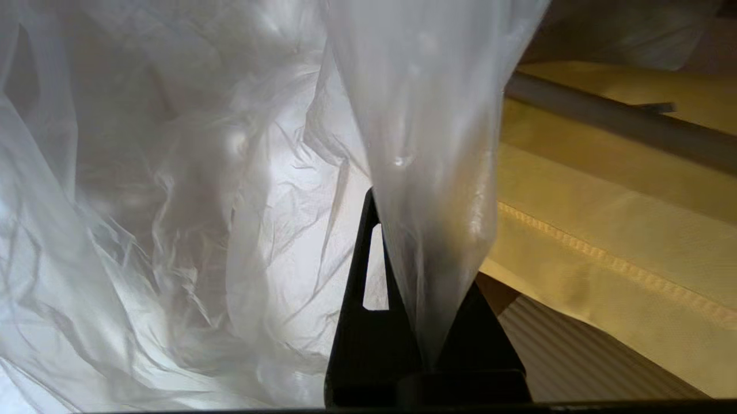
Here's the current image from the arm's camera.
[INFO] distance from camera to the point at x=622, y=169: 211 mm.
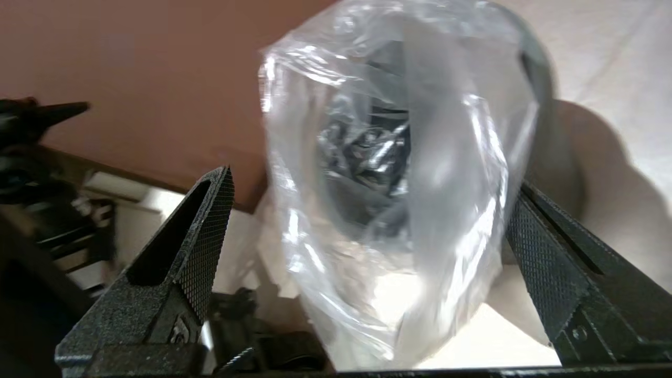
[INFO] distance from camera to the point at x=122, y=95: 770 mm.
